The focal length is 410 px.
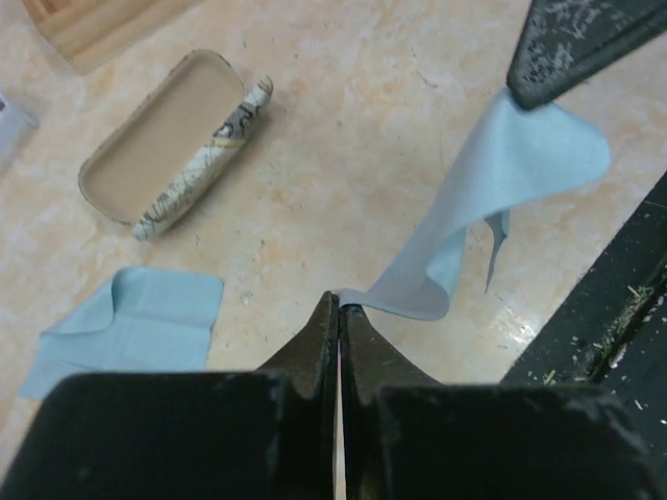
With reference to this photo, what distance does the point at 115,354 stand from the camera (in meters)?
0.293

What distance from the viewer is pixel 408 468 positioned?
0.029 m

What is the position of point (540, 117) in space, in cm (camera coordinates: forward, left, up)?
(11.4, -5.7, 3.8)

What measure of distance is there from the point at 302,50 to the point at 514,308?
0.294m

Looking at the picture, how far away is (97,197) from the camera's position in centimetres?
30.5

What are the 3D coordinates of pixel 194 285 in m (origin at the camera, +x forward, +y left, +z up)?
(0.305, 0.108, -0.027)

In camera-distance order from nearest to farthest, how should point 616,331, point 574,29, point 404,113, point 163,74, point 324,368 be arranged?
1. point 324,368
2. point 574,29
3. point 616,331
4. point 404,113
5. point 163,74

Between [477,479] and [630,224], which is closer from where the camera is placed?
[477,479]

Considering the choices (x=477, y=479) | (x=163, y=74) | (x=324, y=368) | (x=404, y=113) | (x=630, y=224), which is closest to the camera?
(x=477, y=479)

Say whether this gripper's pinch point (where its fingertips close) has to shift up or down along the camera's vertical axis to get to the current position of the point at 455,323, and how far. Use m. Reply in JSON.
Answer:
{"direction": "down", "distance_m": 0.029}

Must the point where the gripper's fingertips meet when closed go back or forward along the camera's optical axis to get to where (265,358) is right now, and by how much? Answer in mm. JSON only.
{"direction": "forward", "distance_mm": 128}

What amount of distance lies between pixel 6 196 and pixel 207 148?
0.738ft

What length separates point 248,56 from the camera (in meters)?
0.388

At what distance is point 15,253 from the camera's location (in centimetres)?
34.0

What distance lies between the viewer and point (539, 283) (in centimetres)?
27.0

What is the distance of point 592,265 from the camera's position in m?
0.270

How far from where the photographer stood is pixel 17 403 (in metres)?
0.290

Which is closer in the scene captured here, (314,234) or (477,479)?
(477,479)

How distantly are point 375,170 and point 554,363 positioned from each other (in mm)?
184

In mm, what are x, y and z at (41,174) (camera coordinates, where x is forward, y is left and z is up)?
(369, 273, 70)

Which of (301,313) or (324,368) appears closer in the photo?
(324,368)

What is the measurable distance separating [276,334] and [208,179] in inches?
4.85

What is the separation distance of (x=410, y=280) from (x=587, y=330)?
0.180 meters

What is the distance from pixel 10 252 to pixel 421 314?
362mm

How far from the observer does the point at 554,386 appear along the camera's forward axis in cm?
3.3

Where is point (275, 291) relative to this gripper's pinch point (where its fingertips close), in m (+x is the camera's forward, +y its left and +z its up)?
(0.145, 0.047, -0.010)

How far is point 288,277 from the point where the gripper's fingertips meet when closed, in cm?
15.3
